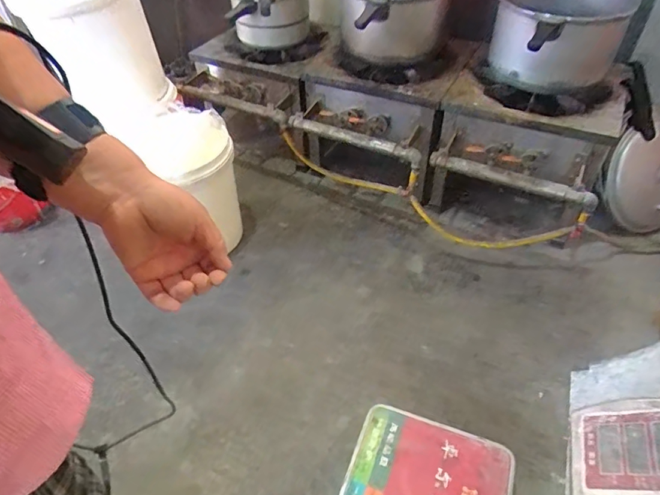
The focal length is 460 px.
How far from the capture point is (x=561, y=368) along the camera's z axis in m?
1.15

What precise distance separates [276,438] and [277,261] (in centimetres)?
56.7

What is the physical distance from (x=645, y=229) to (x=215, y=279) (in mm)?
1587

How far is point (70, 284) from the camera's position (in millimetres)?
1394

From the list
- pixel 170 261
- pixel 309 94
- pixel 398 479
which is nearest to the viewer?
pixel 170 261

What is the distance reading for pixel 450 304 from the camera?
4.394 ft

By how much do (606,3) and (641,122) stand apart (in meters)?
0.37

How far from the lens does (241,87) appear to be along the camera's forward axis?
1.51 meters

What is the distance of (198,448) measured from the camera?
1029mm

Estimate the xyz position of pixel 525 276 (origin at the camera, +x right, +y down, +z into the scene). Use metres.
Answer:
(0.597, 0.089, 1.407)

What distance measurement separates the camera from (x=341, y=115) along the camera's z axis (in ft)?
4.65

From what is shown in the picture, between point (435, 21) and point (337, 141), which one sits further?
point (337, 141)

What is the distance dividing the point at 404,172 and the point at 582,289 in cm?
63.5

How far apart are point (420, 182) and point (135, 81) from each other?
849mm

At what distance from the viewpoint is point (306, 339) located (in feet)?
4.11

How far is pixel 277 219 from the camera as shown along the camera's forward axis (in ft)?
5.21

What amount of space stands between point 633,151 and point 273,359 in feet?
4.08

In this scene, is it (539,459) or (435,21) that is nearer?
(539,459)

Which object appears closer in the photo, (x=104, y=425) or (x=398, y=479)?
(x=398, y=479)

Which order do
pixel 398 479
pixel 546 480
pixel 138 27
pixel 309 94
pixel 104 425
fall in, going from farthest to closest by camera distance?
pixel 309 94 → pixel 138 27 → pixel 104 425 → pixel 546 480 → pixel 398 479

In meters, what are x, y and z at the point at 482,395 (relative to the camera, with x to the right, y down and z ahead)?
(0.371, 0.360, 1.123)

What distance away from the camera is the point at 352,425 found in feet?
3.49

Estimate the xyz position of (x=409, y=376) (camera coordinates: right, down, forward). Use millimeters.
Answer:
(205, 330, 1183)
